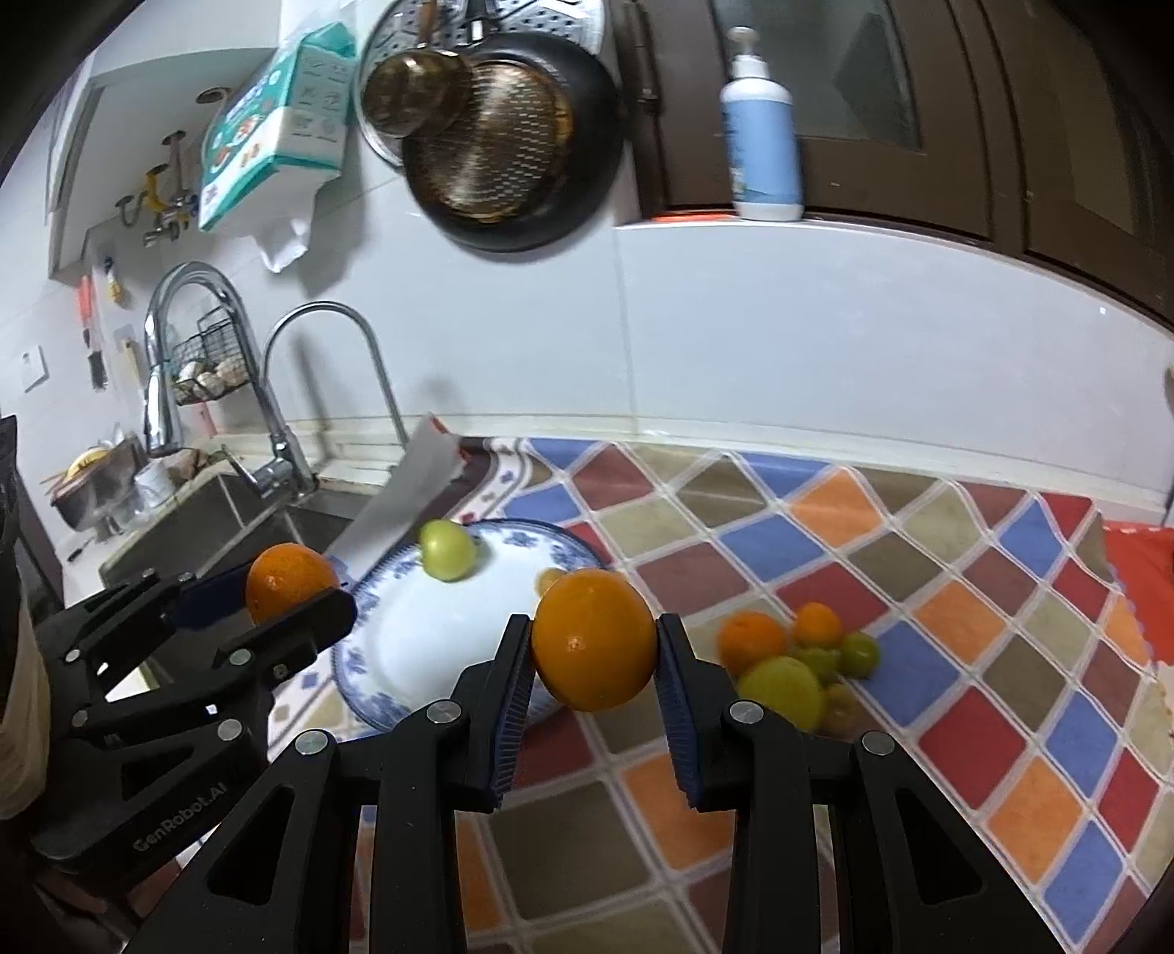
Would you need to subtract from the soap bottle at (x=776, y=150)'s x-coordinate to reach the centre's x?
yes
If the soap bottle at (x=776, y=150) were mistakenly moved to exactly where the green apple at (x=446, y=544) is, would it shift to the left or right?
left
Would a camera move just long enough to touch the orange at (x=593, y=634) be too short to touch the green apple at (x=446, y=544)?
yes
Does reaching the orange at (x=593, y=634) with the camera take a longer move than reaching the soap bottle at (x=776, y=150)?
no
